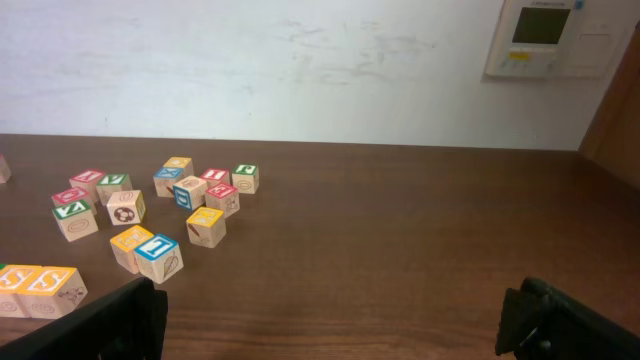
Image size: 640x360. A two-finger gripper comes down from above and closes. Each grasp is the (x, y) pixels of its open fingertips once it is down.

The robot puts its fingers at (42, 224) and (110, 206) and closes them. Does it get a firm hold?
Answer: Yes

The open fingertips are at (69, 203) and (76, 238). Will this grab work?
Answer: Yes

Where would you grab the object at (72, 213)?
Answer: [[48, 226], [106, 210]]

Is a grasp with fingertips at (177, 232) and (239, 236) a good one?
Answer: Yes

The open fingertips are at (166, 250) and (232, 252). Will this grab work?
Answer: No

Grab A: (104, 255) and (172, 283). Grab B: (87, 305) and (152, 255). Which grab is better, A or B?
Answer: A

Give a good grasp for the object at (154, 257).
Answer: [[107, 256], [184, 271]]

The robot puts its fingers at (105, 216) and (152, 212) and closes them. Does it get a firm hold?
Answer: Yes

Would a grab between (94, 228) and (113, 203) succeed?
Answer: No

